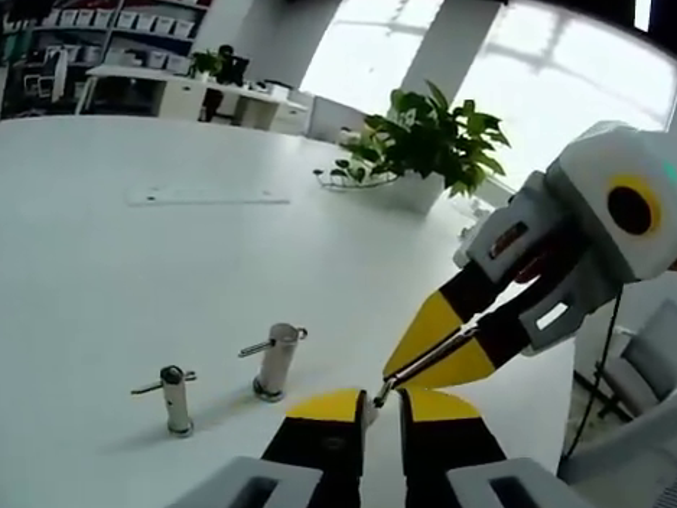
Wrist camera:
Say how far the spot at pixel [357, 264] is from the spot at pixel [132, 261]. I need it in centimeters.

about 30.3 cm

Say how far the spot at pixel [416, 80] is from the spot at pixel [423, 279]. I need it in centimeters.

about 287.0 cm

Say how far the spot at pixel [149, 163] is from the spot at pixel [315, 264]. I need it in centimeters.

about 38.8 cm

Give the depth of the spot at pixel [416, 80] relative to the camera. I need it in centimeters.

about 264.1 cm

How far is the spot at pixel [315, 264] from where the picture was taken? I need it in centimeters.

about 40.4 cm

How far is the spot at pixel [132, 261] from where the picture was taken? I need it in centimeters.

about 26.9 cm

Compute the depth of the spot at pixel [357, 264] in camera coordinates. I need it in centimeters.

about 44.6 cm

